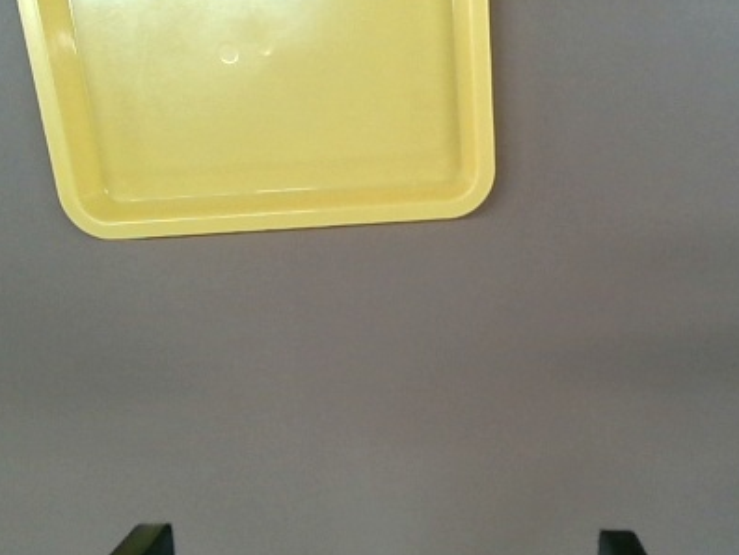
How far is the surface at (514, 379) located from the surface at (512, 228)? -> Measured point to point, the surface at (514, 379) and the surface at (512, 228) are 13.2 centimetres apart.
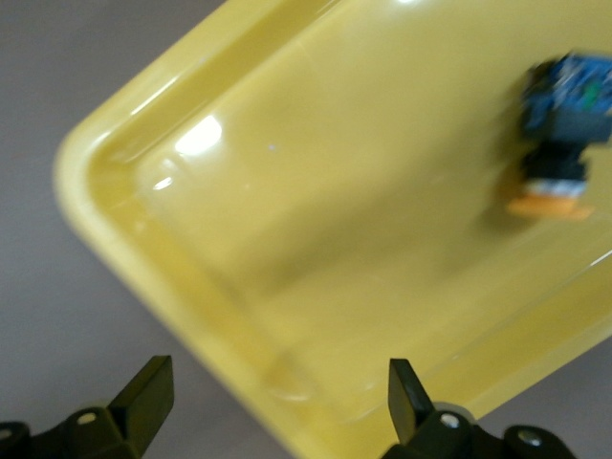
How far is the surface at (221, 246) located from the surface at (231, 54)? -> Measured point to point, the surface at (221, 246) and the surface at (231, 54) are 10.3 centimetres apart.
